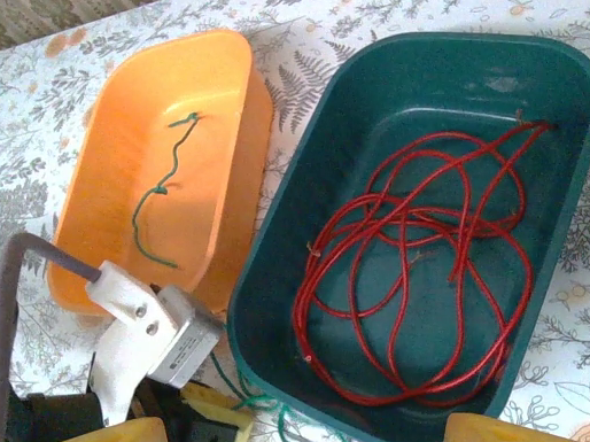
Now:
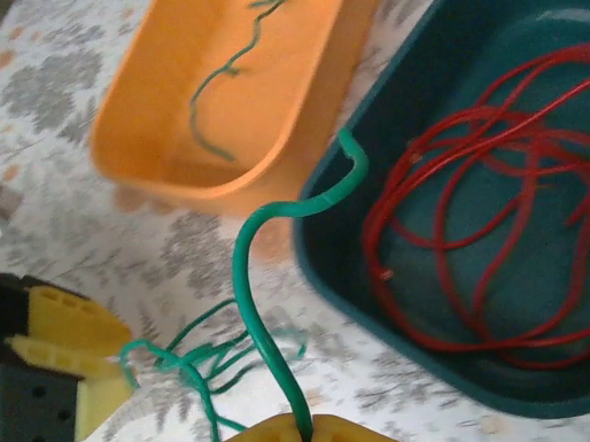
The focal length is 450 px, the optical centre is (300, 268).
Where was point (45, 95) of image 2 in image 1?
[0, 228]
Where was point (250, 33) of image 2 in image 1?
[173, 152]
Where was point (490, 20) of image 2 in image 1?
[360, 124]
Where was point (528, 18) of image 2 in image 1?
[390, 116]
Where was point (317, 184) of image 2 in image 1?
[241, 292]
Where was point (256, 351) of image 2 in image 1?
hidden
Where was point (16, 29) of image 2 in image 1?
out of view
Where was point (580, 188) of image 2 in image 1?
[452, 250]
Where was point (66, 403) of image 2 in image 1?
moved
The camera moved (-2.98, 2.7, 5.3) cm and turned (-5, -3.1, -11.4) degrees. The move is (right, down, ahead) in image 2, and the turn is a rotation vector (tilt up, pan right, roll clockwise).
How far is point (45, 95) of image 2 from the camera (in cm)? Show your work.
Same point in image 1: (0, 228)
Lens distortion: small
With the camera's turn undone = (0, 228) rotated by (5, 3.1, 11.4) degrees = (46, 135)
Shift in y = 135 - 95 = 40 px
Pixels from centre = 135 - 268 = -133 px
Depth = (focal length * move down - pixels from centre * move ahead) / shift = (450 * 2.7 - (-133) * 5.3) / 40 = (1215 - (-704.9)) / 40 = 1919.9 / 40 = 48.0 cm
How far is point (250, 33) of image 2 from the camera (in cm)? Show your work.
Same point in image 1: (173, 152)
Lens distortion: small
With the camera's turn undone = (173, 152) rotated by (5, 3.1, 11.4) degrees = (225, 90)
Shift in y = 90 - 33 = 57 px
Pixels from centre = 90 - 268 = -178 px
Depth = (focal length * move down - pixels from centre * move ahead) / shift = (450 * 2.7 - (-178) * 5.3) / 57 = (1215 - (-943.4)) / 57 = 2158.4 / 57 = 37.9 cm
